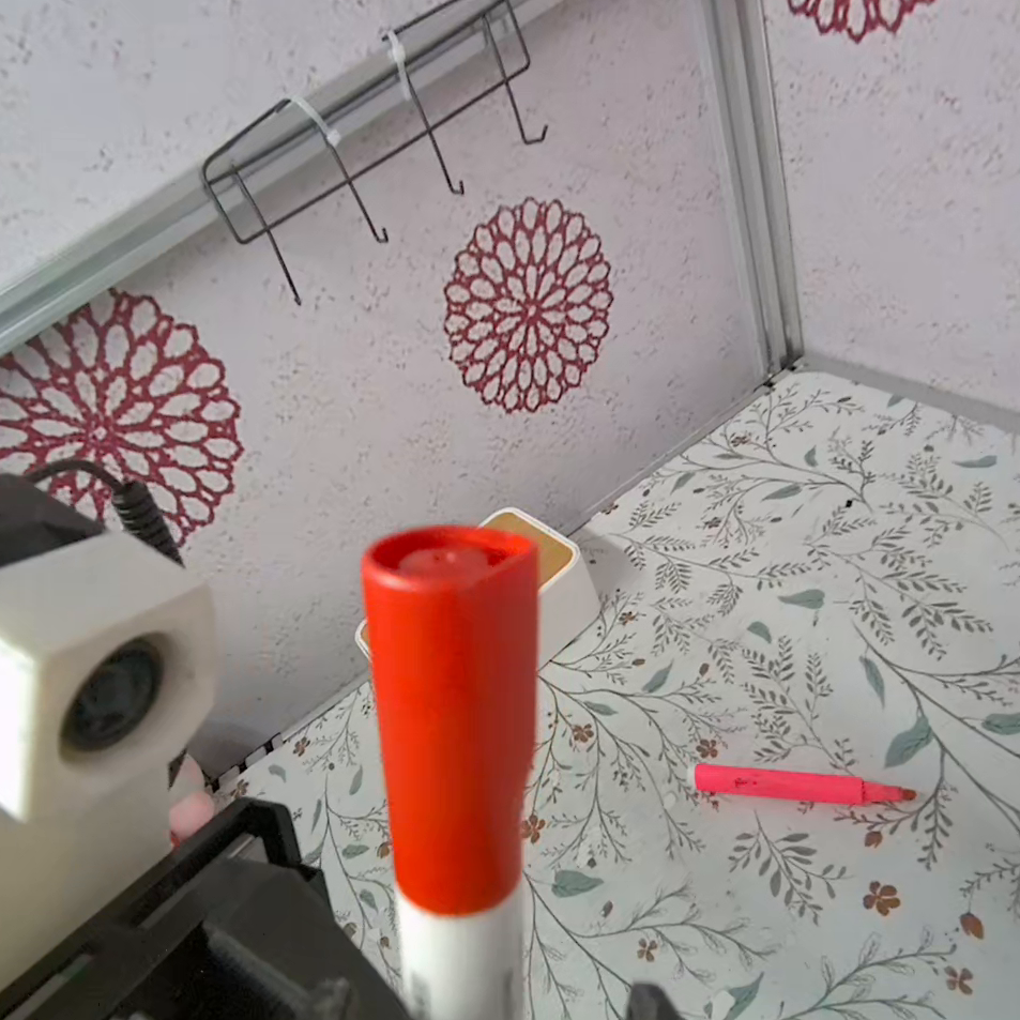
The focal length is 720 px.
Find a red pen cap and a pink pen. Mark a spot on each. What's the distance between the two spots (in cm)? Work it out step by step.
Red pen cap: at (443, 839), depth ≈ 7.3 cm
Pink pen: at (792, 786), depth ≈ 41.7 cm
Difference in the image plane ≈ 19.4 cm
Depth difference = 41.7 - 7.3 = 34.4 cm
Straight-line distance = √(difference in the image plane² + depth difference²) = √(19.4² + 34.4²) = 39.5 cm
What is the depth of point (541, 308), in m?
0.654
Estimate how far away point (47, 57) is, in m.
0.445
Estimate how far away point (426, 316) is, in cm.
61.5
